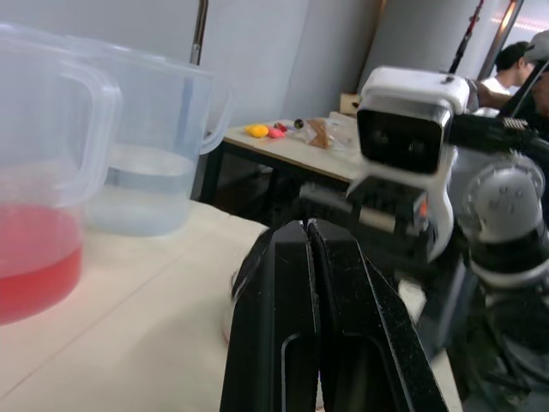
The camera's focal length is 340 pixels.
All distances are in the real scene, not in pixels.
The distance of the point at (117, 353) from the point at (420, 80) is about 0.340 metres.
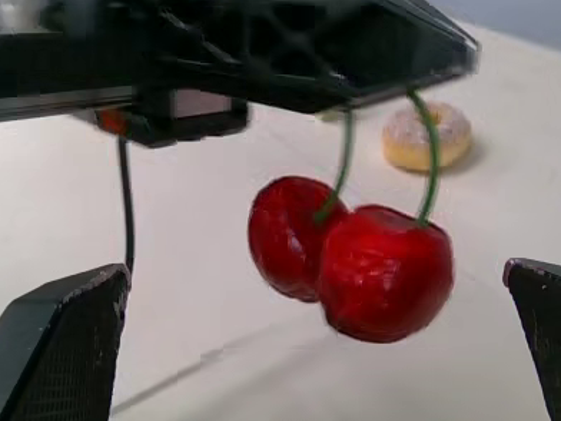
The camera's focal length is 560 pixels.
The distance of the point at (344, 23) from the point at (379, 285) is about 0.046 metres.
